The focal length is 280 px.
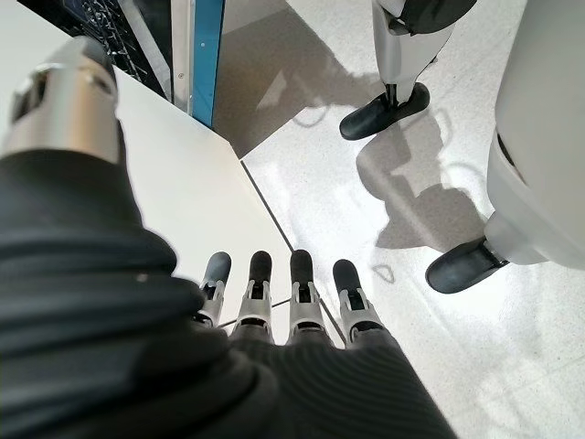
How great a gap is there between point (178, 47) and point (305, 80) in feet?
1.13

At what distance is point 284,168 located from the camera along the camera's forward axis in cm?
66.1

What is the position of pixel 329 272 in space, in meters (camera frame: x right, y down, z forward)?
(0.112, 0.136, 0.564)

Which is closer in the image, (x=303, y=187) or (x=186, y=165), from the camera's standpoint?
(x=186, y=165)

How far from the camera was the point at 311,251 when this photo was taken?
58.7 cm

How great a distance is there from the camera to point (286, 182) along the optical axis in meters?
0.65

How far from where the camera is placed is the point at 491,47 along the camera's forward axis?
23.05 inches

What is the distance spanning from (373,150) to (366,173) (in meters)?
0.05

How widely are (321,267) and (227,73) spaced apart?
0.58 metres

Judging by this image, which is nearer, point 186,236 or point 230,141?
point 186,236

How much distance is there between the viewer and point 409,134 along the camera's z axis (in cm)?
58.7

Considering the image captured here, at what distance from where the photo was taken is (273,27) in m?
0.80

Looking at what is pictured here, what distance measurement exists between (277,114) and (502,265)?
533 millimetres

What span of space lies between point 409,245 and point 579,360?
26.7 cm

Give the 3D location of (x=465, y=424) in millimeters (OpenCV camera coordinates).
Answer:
(290, 333, 442)

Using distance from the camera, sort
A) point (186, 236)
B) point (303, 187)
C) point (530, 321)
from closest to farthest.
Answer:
point (186, 236) < point (530, 321) < point (303, 187)

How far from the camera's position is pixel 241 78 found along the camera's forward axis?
2.559ft

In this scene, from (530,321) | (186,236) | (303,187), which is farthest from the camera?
(303,187)

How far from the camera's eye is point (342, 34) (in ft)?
2.35

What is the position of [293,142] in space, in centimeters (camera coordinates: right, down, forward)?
(5.0, -14.3, 67.4)

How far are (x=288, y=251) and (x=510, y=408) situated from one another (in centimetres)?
39.3

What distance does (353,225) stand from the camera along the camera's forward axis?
1.887 ft

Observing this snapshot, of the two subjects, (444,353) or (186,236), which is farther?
(444,353)
